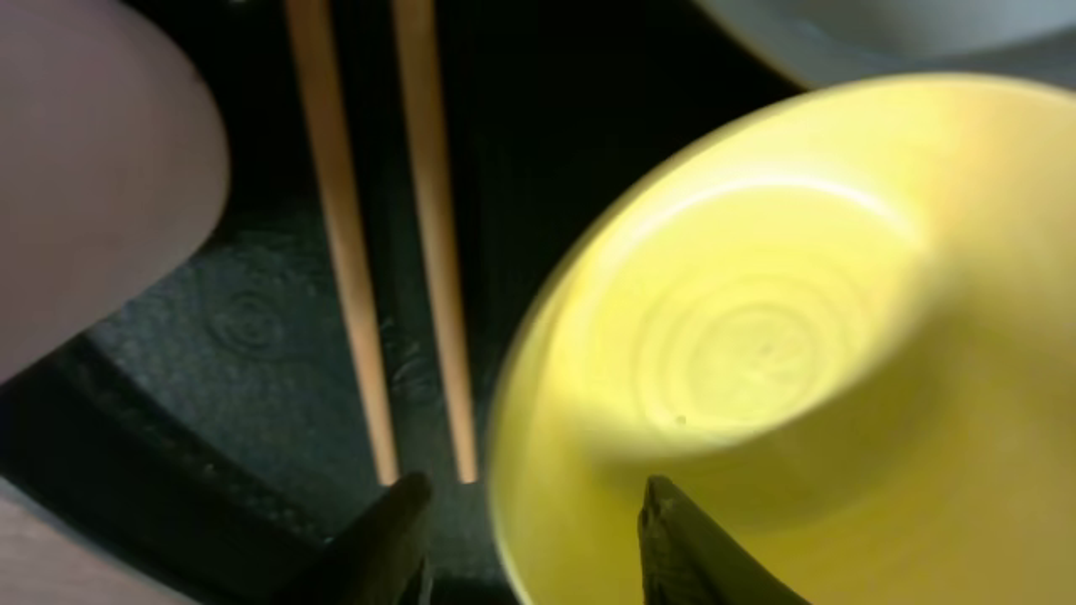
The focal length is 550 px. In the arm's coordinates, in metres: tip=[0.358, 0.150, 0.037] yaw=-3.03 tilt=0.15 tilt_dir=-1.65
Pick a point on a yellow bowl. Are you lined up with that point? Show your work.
Yellow bowl: pixel (794, 347)
Going straight down, the gripper lands at: (529, 395)
Offset right in the picture ≈ 0.064 m
Offset up in the picture ≈ 0.013 m
Picture right, in the arm's axes = (cos(yaw), sin(yaw)) = (cos(-3.03), sin(-3.03)) = (-0.994, -0.111)
Picture up, in the arm's axes = (-sin(yaw), cos(yaw)) = (0.111, -0.994)
Move = offset right × picture right + offset up × picture up = 0.064 × (-0.994, -0.111) + 0.013 × (0.111, -0.994) = (-0.062, -0.020) m
New position = tip + move = (0.358, 0.150) + (-0.062, -0.020) = (0.296, 0.130) m
Length of the move = √((-0.062)² + (-0.020)²) = 0.065 m
Lined up (within 0.02 m)? 0.065 ≥ 0.02, so no
